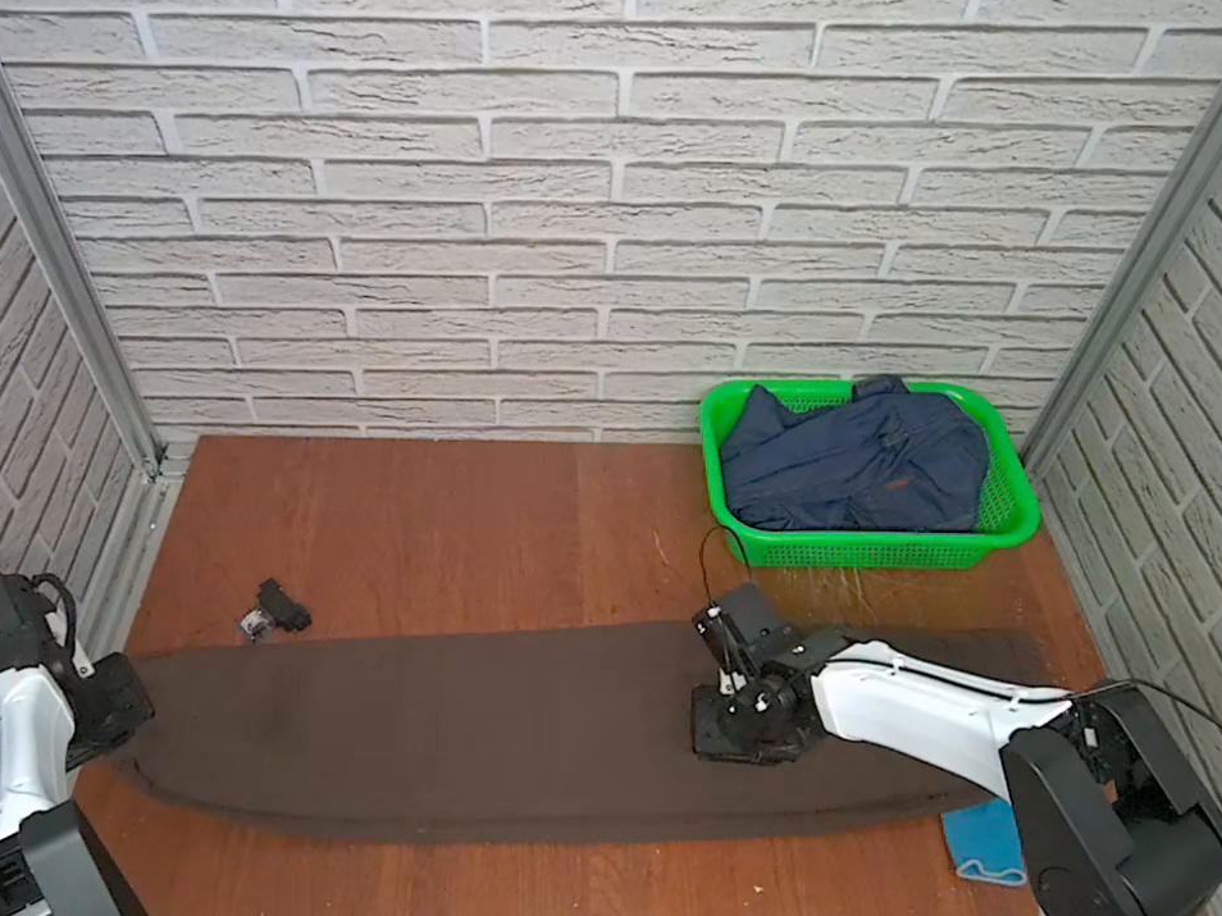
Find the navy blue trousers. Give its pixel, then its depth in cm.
(894, 458), 114.3 cm
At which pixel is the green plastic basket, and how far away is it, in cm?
(1010, 514), 110.3 cm
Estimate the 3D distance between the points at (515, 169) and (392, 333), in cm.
26.4
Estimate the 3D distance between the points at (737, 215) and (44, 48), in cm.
71.0
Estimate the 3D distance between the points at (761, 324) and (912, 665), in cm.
61.8
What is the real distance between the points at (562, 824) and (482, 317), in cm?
59.8
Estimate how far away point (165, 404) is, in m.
1.220
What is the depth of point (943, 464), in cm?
114.1
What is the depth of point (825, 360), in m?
1.187
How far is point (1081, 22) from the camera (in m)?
0.871
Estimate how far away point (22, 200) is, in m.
0.961
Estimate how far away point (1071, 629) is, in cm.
108.1
